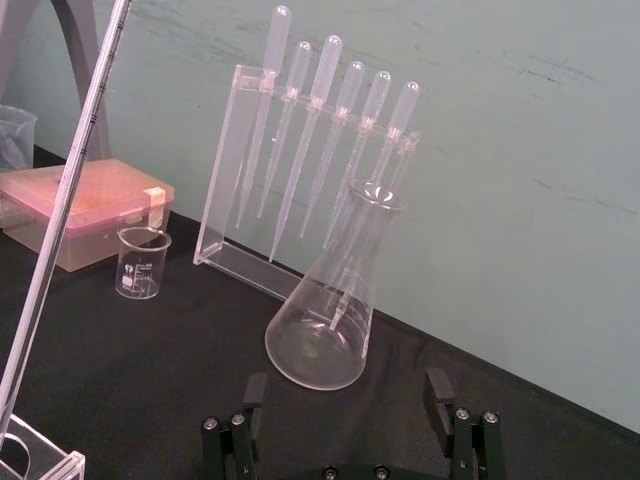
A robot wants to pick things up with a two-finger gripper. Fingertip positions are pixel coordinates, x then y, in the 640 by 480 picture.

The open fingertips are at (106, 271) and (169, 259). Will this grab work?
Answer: Yes

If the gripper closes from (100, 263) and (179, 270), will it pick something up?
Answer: Yes

